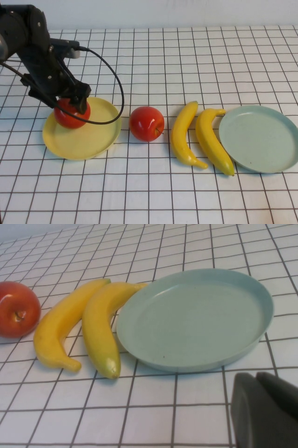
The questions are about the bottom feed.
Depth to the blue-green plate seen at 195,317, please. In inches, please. 13.4
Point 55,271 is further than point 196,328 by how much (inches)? 9.7
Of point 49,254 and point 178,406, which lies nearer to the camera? point 178,406
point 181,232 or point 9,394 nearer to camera point 9,394
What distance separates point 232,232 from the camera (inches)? 19.6
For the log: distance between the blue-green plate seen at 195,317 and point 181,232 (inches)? 11.0
